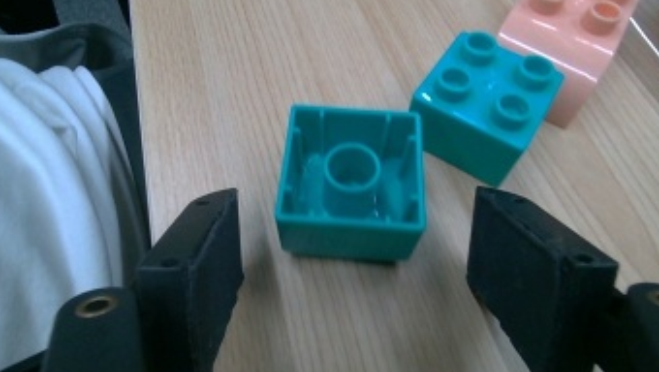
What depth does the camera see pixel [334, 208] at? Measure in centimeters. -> roughly 9.8 cm
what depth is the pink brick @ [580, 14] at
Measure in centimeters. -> roughly 12.8 cm
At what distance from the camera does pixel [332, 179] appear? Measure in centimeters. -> roughly 9.4 cm
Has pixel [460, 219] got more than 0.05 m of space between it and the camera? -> yes
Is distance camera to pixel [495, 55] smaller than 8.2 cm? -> no
